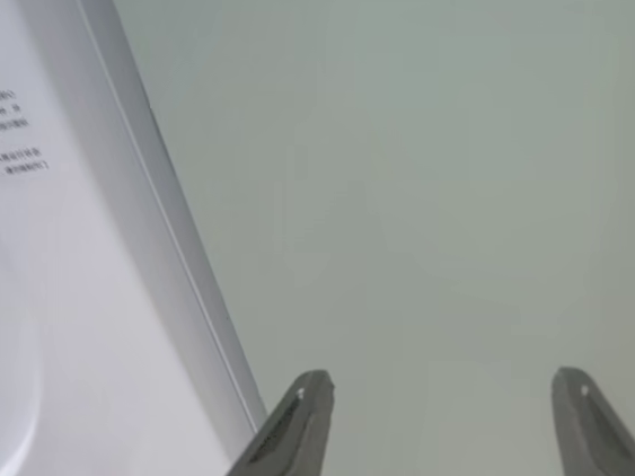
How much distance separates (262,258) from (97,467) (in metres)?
0.212

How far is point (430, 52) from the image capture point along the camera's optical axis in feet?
0.962

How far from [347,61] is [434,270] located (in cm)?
12.6

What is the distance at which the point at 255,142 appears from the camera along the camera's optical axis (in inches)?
12.69

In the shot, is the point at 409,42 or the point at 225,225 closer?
the point at 409,42

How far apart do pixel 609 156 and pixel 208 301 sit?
25.9cm

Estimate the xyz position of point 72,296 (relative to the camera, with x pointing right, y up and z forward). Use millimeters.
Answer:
(-140, -36, 359)

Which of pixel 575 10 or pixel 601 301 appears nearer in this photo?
pixel 575 10

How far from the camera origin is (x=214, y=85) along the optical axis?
0.313m

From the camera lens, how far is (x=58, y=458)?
0.419 m

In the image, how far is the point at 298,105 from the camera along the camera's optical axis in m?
0.312

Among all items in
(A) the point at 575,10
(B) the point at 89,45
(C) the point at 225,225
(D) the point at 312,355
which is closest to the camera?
(A) the point at 575,10

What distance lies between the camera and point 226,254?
35.2cm

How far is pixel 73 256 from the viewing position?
34.7 centimetres

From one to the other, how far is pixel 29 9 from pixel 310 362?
0.768 ft

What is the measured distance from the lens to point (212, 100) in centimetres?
31.7

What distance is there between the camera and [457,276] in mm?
341

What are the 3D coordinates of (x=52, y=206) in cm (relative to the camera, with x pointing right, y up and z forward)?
(-13.7, 1.4, 33.6)

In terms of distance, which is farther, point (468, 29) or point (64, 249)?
point (64, 249)

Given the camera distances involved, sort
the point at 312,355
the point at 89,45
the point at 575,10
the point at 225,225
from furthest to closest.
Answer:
1. the point at 312,355
2. the point at 225,225
3. the point at 89,45
4. the point at 575,10

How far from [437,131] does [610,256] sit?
0.135 metres

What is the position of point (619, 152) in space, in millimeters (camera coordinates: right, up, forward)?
(169, 51, 300)

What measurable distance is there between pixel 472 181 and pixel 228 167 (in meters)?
0.134
